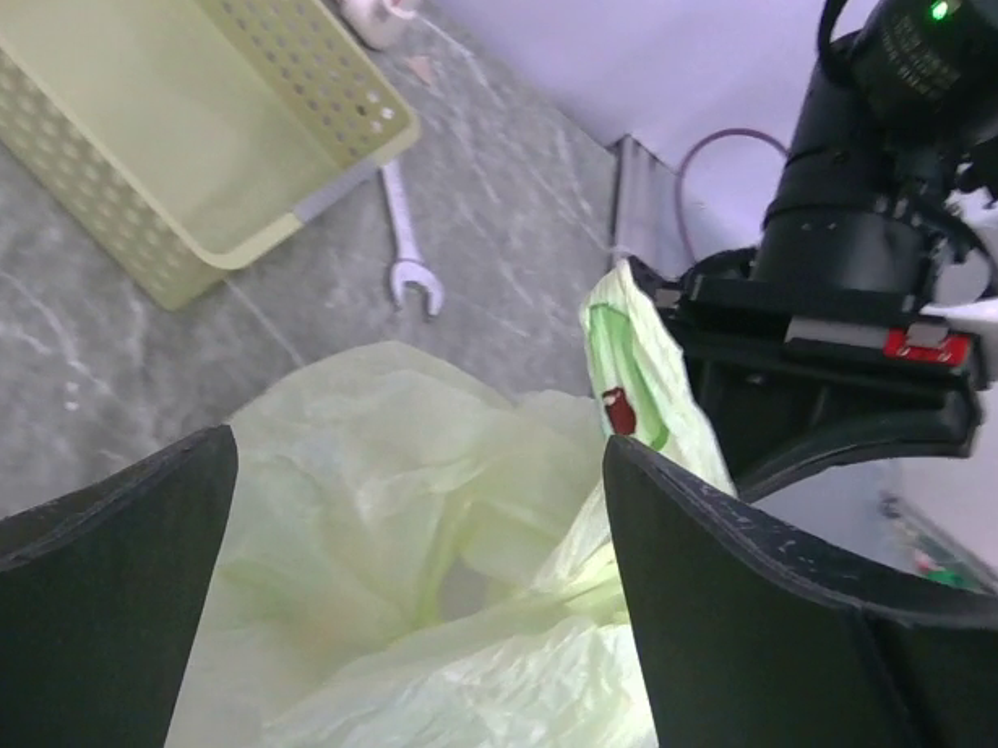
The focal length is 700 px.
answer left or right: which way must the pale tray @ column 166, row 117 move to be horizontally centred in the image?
Right
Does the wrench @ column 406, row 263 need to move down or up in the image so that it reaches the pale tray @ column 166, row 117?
Up
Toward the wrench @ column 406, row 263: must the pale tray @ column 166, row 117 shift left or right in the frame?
Right
